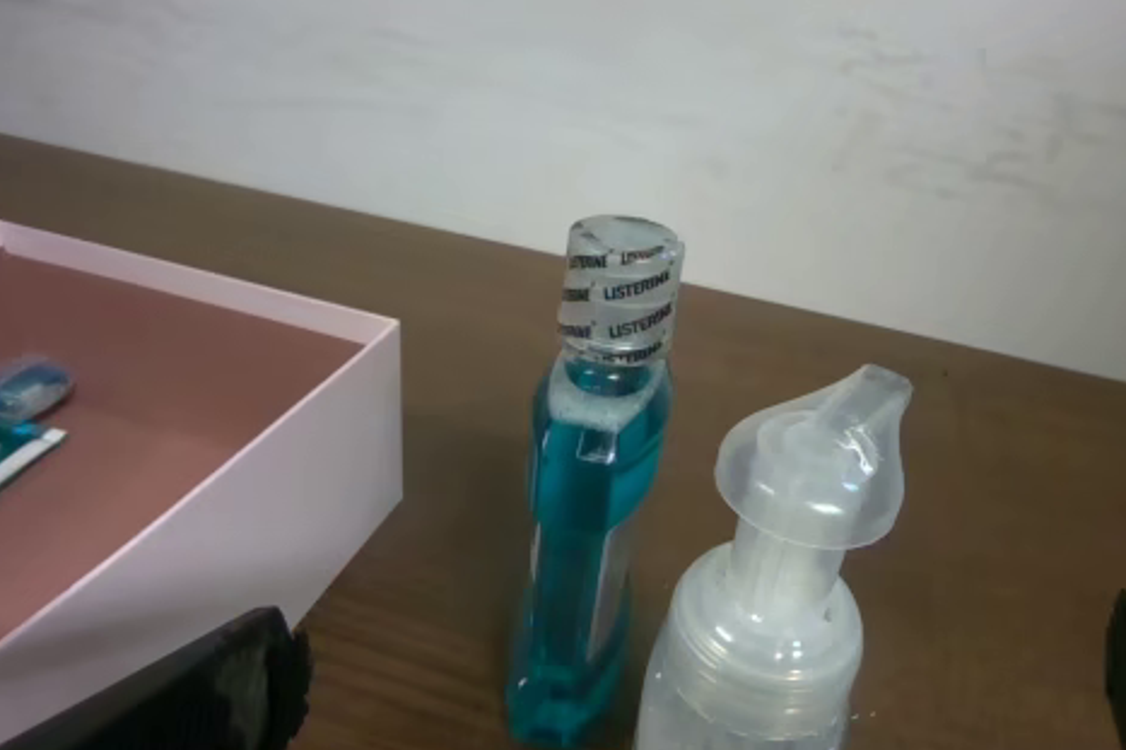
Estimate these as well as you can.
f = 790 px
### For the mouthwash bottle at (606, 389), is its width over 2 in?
No.

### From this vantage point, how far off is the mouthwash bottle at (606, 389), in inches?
8.3 in.

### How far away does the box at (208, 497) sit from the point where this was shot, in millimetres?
218 mm.

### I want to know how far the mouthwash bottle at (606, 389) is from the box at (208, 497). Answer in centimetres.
11.7 cm.

